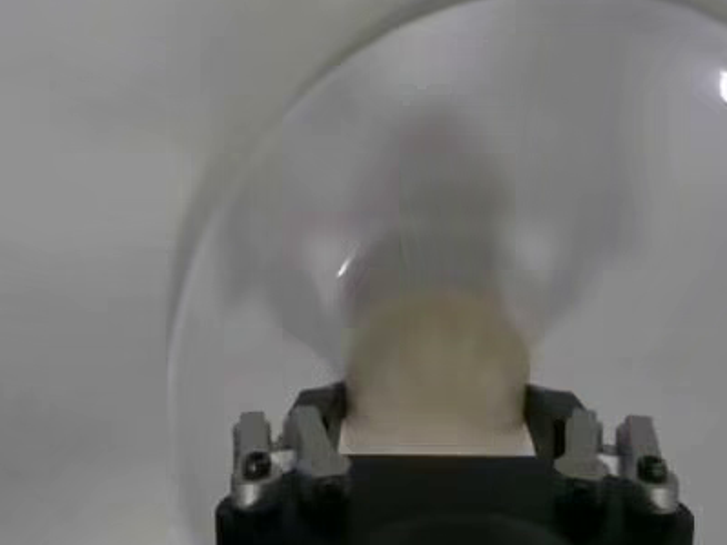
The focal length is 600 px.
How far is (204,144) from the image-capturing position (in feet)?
0.80

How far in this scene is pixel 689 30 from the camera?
223 mm

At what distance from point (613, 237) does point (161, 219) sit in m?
0.19

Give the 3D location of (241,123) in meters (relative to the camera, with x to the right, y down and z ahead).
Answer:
(-0.049, -0.061, 0.245)

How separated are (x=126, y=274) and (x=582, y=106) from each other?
0.651 ft

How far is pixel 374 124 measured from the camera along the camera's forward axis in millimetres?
234

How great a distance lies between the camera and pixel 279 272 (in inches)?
9.44

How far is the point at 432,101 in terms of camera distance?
0.23m

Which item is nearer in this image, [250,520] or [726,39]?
[250,520]

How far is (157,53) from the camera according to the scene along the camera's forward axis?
0.794 ft

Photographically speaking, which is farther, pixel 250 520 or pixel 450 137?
pixel 450 137

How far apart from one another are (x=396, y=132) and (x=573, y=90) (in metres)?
0.07

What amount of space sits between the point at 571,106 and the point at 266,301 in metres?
0.15

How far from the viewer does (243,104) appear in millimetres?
244

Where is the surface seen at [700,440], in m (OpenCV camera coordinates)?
(0.153, 0.076, 0.260)

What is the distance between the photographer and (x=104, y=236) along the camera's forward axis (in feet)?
0.81

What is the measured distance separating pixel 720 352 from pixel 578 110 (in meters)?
0.13

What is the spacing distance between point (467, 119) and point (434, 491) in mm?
149

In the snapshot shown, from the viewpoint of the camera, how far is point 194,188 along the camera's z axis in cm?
24.7

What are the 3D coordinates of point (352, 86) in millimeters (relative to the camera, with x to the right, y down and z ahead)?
(-4, -71, 228)

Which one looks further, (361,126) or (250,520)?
(361,126)
